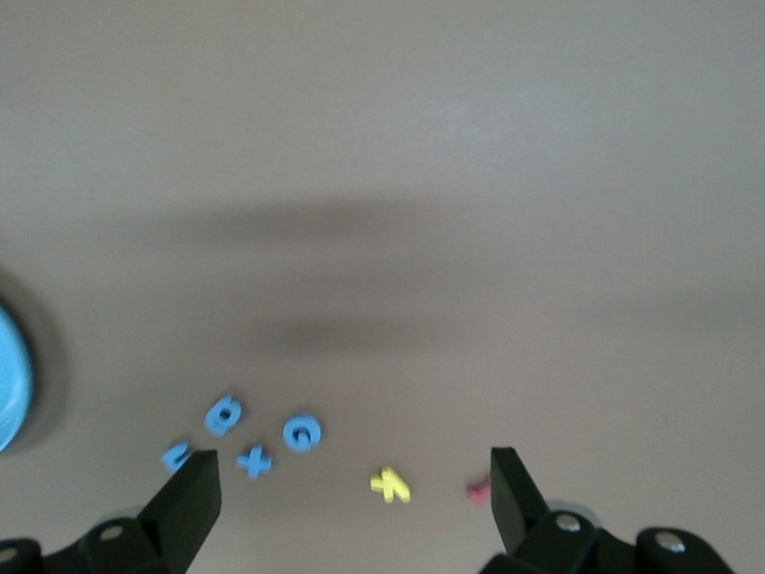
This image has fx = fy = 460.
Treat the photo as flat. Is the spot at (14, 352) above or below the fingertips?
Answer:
above
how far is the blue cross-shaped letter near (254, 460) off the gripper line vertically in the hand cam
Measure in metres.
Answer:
down by 0.120
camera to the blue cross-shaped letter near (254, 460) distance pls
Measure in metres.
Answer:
0.408
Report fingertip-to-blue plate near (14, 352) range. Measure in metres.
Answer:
0.366
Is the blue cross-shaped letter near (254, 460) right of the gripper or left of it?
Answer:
left
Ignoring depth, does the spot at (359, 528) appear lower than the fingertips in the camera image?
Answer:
yes
